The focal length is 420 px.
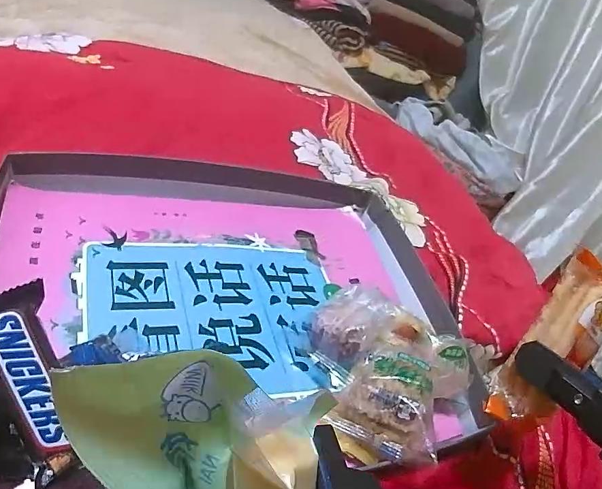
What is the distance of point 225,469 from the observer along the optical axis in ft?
0.265

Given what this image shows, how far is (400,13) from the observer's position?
5.159ft

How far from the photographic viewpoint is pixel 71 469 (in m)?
0.124

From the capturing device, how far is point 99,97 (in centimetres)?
38.8

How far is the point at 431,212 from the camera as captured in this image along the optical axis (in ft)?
1.552

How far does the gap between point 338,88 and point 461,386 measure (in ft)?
2.143

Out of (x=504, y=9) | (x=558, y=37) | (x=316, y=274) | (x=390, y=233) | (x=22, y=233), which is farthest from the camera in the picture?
(x=504, y=9)

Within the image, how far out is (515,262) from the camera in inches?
18.19

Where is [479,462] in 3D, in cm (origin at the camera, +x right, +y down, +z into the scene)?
(12.1, 13.5, 23.0)

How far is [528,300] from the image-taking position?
0.411m

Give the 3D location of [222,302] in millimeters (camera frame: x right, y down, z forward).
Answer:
(-47, 34, 248)

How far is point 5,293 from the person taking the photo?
13.1 cm

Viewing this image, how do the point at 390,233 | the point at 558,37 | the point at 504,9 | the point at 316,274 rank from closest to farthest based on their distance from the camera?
1. the point at 316,274
2. the point at 390,233
3. the point at 558,37
4. the point at 504,9

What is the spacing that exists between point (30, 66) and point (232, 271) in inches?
14.48

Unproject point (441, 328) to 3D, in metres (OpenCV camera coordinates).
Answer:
(0.104, 0.058, 0.293)

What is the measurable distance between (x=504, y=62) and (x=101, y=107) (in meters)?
1.795

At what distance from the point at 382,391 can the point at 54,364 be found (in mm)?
151

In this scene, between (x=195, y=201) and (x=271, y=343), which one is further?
(x=195, y=201)

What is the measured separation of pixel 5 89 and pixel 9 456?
0.375 meters

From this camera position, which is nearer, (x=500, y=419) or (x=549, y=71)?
(x=500, y=419)

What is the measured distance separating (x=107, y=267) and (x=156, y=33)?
606 mm

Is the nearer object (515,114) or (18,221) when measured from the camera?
(18,221)

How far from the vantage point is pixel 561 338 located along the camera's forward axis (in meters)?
0.173
